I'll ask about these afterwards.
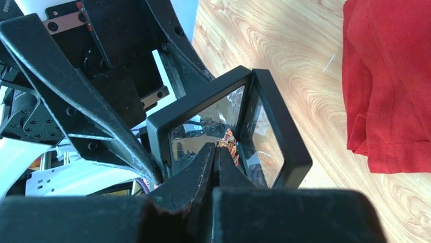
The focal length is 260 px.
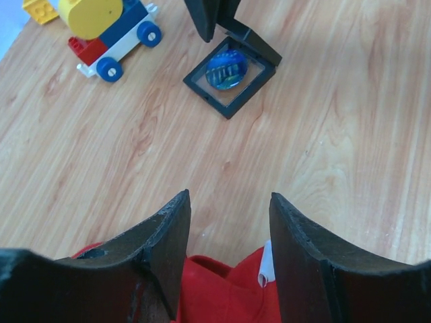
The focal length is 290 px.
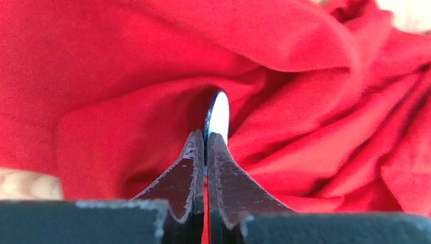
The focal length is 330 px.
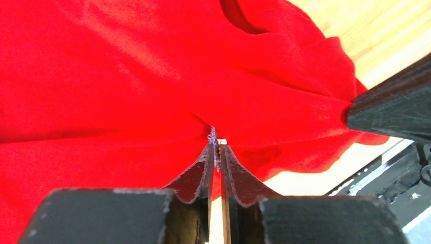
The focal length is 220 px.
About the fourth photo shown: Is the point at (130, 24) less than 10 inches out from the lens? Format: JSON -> {"value": true}
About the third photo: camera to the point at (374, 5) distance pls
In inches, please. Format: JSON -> {"value_in": 8.3}
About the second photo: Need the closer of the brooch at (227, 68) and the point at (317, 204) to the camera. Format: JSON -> {"value": "point at (317, 204)"}
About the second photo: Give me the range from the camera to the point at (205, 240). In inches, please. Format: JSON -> {"value_in": 9.6}
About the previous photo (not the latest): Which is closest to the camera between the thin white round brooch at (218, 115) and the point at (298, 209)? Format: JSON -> {"value": "thin white round brooch at (218, 115)"}
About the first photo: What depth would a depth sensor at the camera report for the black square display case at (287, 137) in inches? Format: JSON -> {"value_in": 4.8}
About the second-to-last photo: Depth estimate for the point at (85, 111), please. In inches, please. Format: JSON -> {"value_in": 5.6}
